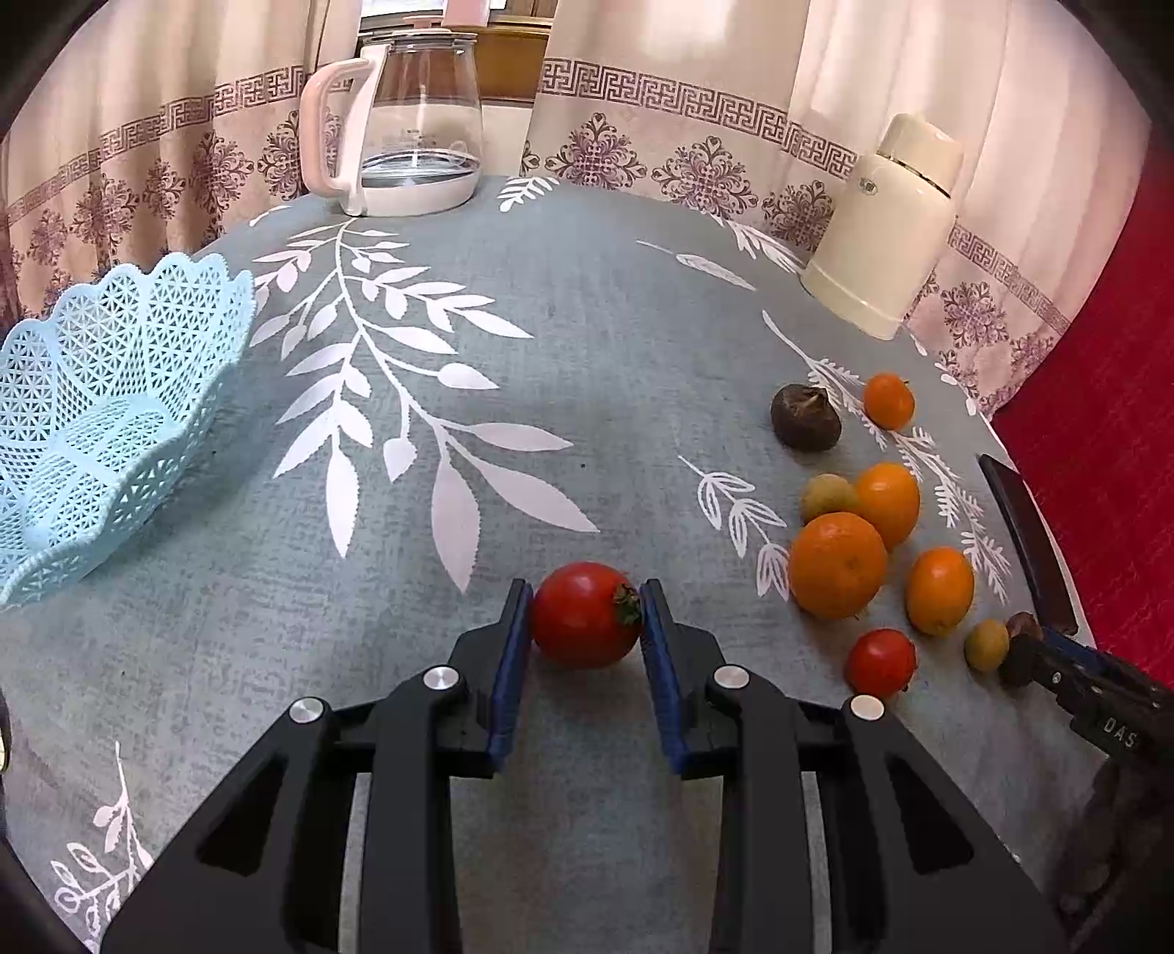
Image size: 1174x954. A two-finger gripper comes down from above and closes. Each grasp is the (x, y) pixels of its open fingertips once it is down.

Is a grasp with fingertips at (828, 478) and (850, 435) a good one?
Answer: No

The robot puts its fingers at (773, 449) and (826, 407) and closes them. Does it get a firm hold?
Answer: Yes

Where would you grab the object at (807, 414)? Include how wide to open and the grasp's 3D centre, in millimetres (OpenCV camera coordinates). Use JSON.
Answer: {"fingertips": [[740, 388], [860, 454]], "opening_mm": 79, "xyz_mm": [120, -32, 222]}

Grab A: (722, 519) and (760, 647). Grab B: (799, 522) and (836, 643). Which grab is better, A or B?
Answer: B

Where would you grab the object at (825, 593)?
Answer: [[776, 521], [869, 637]]

